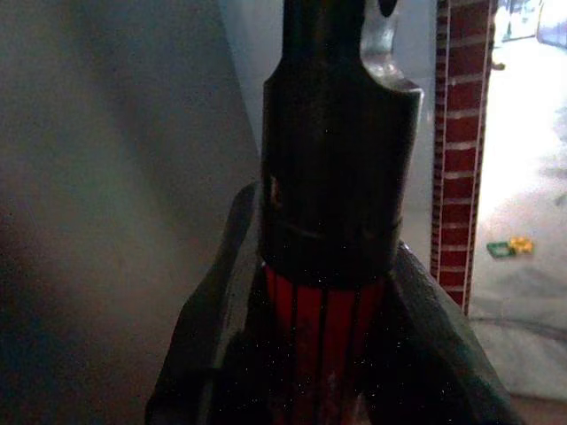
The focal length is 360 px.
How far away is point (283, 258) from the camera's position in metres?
0.061

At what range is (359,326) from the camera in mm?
64

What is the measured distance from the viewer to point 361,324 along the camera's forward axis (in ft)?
0.210

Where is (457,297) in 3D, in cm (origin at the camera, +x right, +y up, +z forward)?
(31.5, -15.5, 66.4)

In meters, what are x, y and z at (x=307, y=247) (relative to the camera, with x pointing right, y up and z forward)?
(0.003, -0.006, 0.058)

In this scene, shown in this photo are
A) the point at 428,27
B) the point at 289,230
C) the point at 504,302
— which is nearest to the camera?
the point at 289,230

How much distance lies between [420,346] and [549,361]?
0.986 metres

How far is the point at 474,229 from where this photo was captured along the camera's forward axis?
585mm

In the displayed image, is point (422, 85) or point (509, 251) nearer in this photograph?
point (422, 85)

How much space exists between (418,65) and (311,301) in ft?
1.642

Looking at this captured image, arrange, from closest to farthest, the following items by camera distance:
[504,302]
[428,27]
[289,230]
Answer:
1. [289,230]
2. [428,27]
3. [504,302]

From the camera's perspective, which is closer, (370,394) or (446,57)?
(370,394)

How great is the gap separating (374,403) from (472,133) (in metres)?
0.523

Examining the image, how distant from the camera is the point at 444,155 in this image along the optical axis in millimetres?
533

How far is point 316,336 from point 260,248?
0.061ft

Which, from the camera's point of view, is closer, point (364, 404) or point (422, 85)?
point (364, 404)

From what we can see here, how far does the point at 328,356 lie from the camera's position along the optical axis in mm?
66

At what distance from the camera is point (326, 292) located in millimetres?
60

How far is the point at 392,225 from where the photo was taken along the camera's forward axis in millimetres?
60

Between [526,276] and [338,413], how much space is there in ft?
3.815

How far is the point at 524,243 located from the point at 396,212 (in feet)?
4.257

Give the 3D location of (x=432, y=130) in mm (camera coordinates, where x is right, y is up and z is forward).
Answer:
(211, 119, 520)

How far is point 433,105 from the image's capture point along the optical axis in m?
0.503
